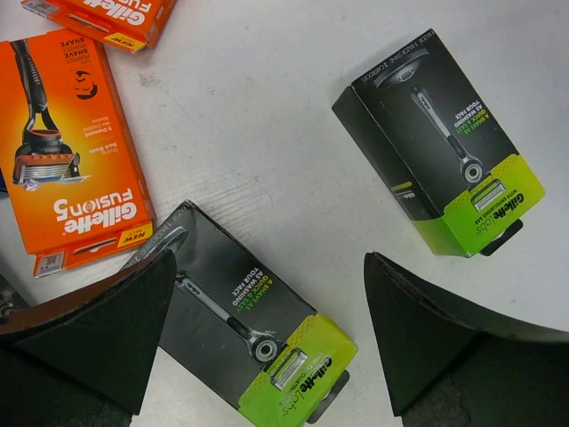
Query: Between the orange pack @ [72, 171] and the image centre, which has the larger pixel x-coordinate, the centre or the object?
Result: the centre
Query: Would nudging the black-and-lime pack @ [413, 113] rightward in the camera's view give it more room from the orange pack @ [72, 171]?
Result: yes
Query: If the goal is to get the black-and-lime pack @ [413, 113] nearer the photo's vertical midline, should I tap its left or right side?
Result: right
